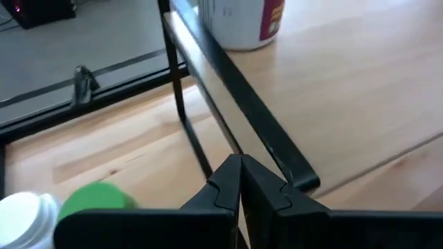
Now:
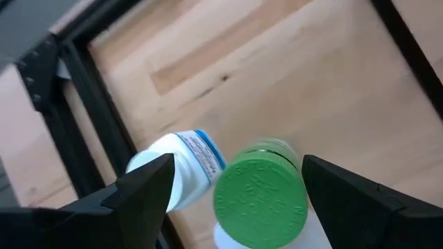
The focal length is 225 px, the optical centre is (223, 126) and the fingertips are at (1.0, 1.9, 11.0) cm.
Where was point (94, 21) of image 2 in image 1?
[14, 130]
